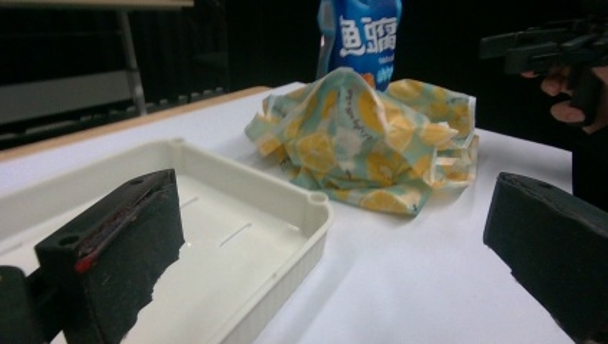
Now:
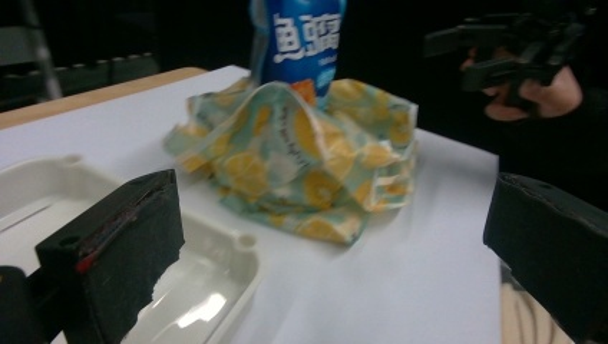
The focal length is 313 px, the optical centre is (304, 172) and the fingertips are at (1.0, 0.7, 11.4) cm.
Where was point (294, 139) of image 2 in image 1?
[358, 116]
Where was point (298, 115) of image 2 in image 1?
[362, 95]
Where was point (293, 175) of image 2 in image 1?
[357, 148]
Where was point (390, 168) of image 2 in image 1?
[450, 152]
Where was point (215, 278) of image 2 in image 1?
[287, 235]
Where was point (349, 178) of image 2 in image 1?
[408, 150]
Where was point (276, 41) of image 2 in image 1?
[341, 38]
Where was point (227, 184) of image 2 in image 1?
[298, 163]
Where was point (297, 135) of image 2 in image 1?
[361, 113]
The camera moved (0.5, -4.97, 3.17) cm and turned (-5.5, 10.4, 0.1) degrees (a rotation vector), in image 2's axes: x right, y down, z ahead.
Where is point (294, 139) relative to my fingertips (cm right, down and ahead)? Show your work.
Same point in image 1: (358, 116)
Lens distortion: small
With the camera's turn undone = (358, 116) rotated by (5.5, -10.4, -0.1) degrees = (301, 85)
Shift in y = 85 - 139 = -54 px
Pixels from centre = 85 - 172 = -87 px
Depth = (focal length * move down - pixels from centre * move ahead) / shift = (313 * (-4.97) - (-87) * 3.17) / (-54) = (-1555.61 - (-275.79)) / (-54) = -1279.82 / (-54) = 23.7 cm
Right of the camera = (x - centre x) * depth / focal length = (294 - 304) * 23.7 / 313 = -0.8 cm
Down from the camera = (y - centre y) * depth / focal length = (139 - 172) * 23.7 / 313 = -2.5 cm
Offset = (right, down, depth) - fingertips = (-0.8, -2.5, 23.7) - (1.0, 0.7, 11.4) = (-1.8, -3.2, 12.3) cm
Would the fingertips close on that exact spot? no
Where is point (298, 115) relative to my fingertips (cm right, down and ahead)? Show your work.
Same point in image 1: (362, 95)
Lens distortion: small
With the camera's turn undone = (362, 95) rotated by (5.5, -10.4, -0.1) degrees = (305, 64)
Shift in y = 64 - 115 = -51 px
Pixels from centre = 64 - 172 = -108 px
Depth = (focal length * move down - pixels from centre * move ahead) / shift = (313 * (-4.97) - (-108) * 3.17) / (-51) = (-1555.61 - (-342.36)) / (-51) = -1213.25 / (-51) = 23.8 cm
Right of the camera = (x - centre x) * depth / focal length = (298 - 304) * 23.8 / 313 = -0.5 cm
Down from the camera = (y - centre y) * depth / focal length = (115 - 172) * 23.8 / 313 = -4.3 cm
Offset = (right, down, depth) - fingertips = (-0.5, -4.3, 23.8) - (1.0, 0.7, 11.4) = (-1.5, -5.0, 12.4) cm
Would the fingertips close on that exact spot? no
